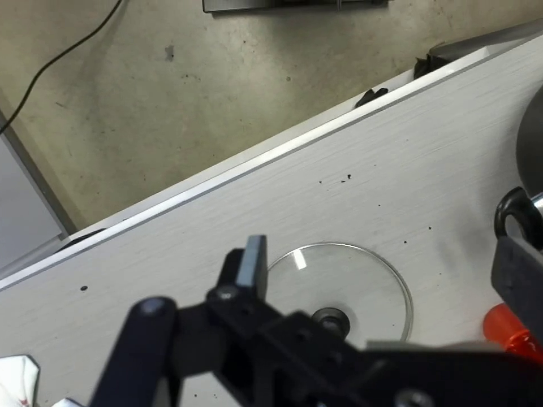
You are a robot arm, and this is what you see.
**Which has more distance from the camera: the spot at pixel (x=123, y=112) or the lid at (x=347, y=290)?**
The spot at pixel (x=123, y=112)

